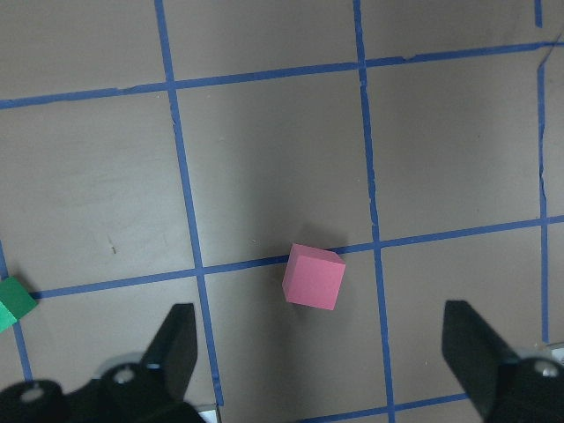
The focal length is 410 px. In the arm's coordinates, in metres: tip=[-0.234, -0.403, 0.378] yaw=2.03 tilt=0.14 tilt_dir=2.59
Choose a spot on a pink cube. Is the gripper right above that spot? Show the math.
Pink cube: at (314, 273)
Spot straight below the gripper: (268, 203)
Error right in the picture ≈ 0.050 m
Error up in the picture ≈ -0.078 m
Picture right, in the arm's axes = (cos(yaw), sin(yaw)) = (cos(2.03), sin(2.03)) = (-0.443, 0.896)
Picture up, in the arm's axes = (-sin(yaw), cos(yaw)) = (-0.896, -0.443)
Move = error right × picture right + error up × picture up = 0.050 × (-0.443, 0.896) + (-0.078) × (-0.896, -0.443) = (0.048, 0.079) m
Goal = tip + move = (-0.234, -0.403) + (0.048, 0.079) = (-0.186, -0.324) m
Distance to move = √(0.048² + 0.079²) = 0.092 m
Lined up (within 0.02 m)? 0.092 ≥ 0.02, so no
